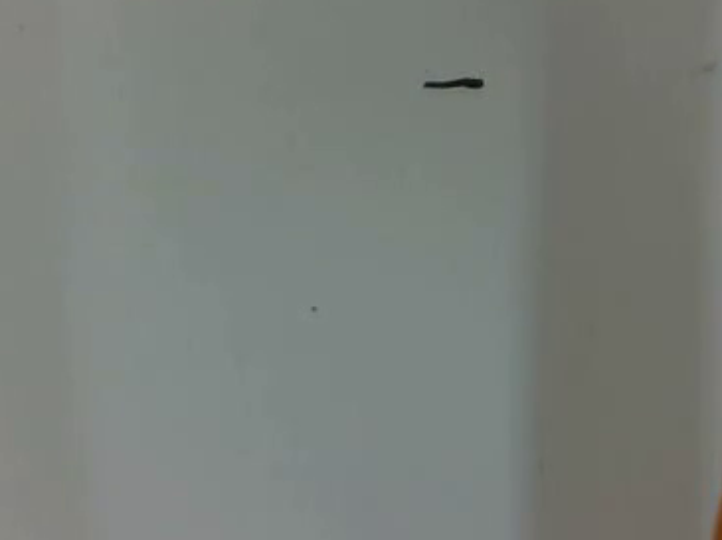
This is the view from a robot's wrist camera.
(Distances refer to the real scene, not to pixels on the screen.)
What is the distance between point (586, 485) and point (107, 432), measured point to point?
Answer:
12.3 cm
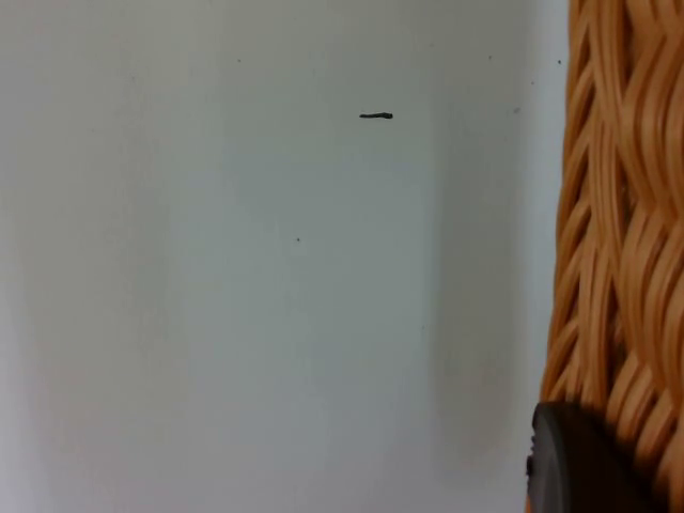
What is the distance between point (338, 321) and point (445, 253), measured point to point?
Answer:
5.7 cm
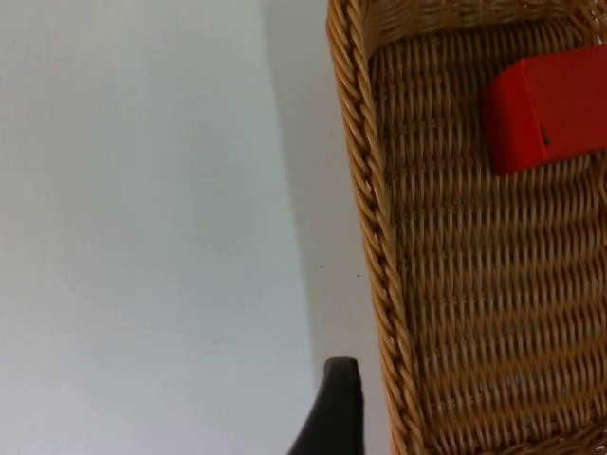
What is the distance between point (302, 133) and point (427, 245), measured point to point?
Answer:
9.5 cm
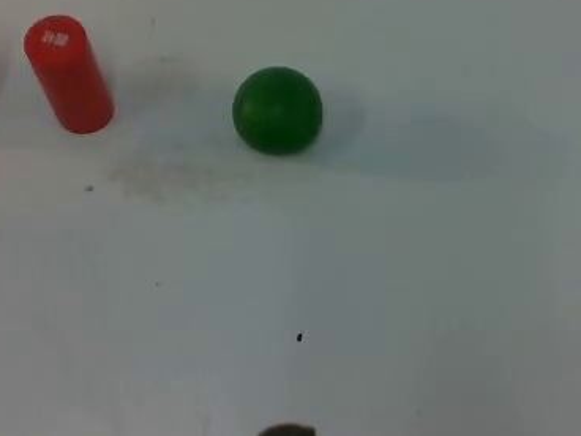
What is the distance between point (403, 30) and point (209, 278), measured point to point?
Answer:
17.8 cm
